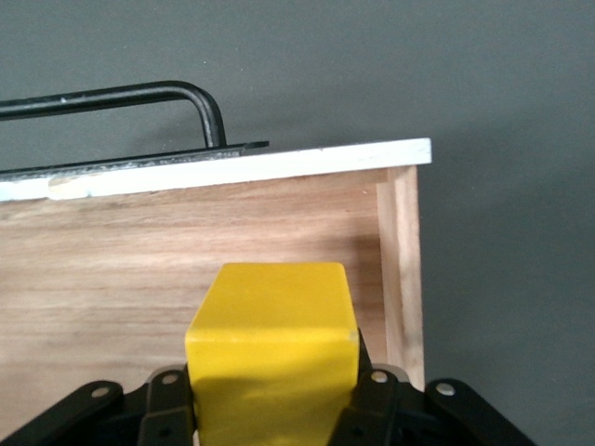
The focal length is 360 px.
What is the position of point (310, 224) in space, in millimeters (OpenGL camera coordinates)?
(6, 0, -200)

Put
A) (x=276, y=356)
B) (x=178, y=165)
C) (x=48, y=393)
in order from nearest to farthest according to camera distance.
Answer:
(x=276, y=356), (x=178, y=165), (x=48, y=393)

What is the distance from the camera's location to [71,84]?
0.285 metres

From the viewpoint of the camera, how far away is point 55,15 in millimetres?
272

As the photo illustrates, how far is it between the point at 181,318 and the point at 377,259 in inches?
4.68

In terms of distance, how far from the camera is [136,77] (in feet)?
0.929

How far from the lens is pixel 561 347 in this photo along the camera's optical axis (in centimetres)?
34.5

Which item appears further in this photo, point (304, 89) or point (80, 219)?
point (304, 89)

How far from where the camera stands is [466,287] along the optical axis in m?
0.329

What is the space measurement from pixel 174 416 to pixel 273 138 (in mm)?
236

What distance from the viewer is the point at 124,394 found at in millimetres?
114

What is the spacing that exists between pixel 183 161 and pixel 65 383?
0.180 m

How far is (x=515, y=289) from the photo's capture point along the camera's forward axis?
0.329 meters

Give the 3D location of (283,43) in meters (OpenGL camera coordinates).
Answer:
(-0.013, 0.140, -0.276)

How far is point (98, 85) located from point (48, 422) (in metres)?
0.267

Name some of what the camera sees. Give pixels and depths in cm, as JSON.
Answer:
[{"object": "handle", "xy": [140, 93], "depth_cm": 15.5}, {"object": "block", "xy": [275, 339], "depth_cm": 9.7}, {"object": "drawer floor", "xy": [121, 269], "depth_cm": 20.5}]

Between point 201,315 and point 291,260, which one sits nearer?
point 201,315

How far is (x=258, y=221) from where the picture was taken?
0.654 feet
